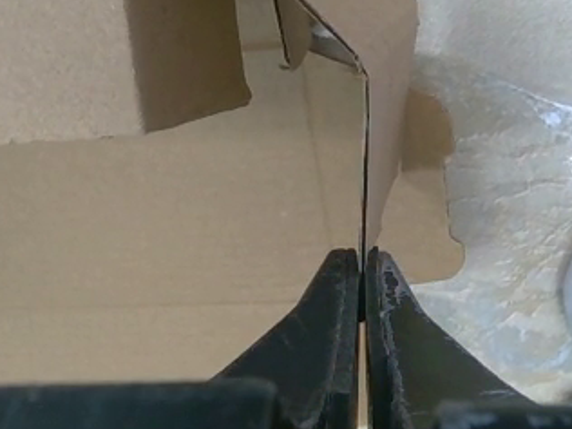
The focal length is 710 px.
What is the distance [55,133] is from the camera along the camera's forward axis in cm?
12.6

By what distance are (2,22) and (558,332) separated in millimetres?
193

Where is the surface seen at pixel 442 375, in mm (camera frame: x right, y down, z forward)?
(18, 19, 82)

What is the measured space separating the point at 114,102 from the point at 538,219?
15.2 centimetres

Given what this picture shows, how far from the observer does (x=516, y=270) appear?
0.761ft

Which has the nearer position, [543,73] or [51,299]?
[543,73]

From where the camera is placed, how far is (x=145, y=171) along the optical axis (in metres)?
0.248

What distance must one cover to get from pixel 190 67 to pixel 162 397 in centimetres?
11.4

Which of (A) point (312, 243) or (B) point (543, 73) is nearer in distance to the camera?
(B) point (543, 73)

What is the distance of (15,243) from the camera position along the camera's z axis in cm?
27.1

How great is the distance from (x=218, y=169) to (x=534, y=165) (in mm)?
104

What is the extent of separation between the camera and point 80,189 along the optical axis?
0.256m

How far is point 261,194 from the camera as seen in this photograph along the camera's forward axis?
0.795ft

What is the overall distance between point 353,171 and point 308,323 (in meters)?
0.133

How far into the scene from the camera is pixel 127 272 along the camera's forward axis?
266mm

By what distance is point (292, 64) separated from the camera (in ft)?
0.730

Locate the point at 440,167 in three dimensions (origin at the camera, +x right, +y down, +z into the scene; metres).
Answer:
(0.049, -0.015, 0.223)

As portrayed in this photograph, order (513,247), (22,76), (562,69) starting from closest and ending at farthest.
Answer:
(22,76) < (562,69) < (513,247)

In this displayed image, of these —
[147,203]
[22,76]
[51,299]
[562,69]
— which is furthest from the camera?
[51,299]

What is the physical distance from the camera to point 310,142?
9.09 inches

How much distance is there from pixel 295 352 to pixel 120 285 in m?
0.187

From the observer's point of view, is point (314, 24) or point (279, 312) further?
point (279, 312)

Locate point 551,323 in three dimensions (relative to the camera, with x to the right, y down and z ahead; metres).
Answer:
(0.090, 0.037, 0.235)
